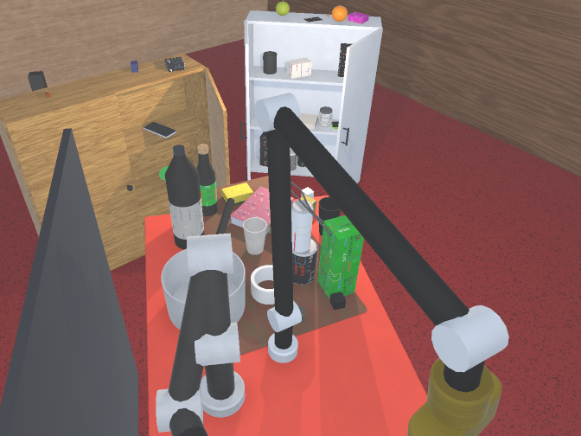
Operator: Between the spot at (294, 238) and the bottle located at (207, 182), which is further from where the shot was taken?
Robot: the bottle located at (207, 182)
Operator: At what distance from the camera does the cup located at (254, 238) appear? Round it.
Robot: 1.4 metres
Operator: I need to know if the box located at (340, 256) is closer than 0.8 metres to the camera. Answer yes or no.
Robot: no
Operator: The spot at (138, 169) — depth? Round it.
Robot: 2.5 metres
Operator: For this photo, is the spot at (48, 93) or the spot at (178, 316) closer to the camera?
Robot: the spot at (178, 316)
Operator: Please report the distance between the lens and the spot at (320, 278). Round it.
Robot: 1.3 metres
Operator: Is the spot at (232, 202) less than 2 metres from the camera? Answer yes or no.
Robot: yes
Operator: For the log: distance between the cup located at (254, 238) and the box located at (340, 256)? Round it.
Robot: 0.3 metres
